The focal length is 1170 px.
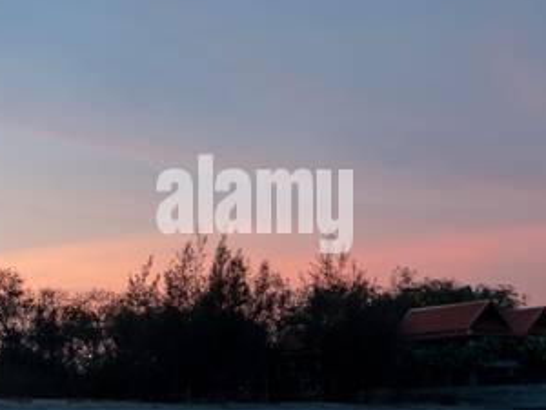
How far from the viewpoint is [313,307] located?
56.7 metres

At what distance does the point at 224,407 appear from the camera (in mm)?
46671

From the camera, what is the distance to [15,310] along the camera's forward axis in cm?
7365

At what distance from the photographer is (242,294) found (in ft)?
179

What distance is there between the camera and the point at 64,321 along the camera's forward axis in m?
65.1
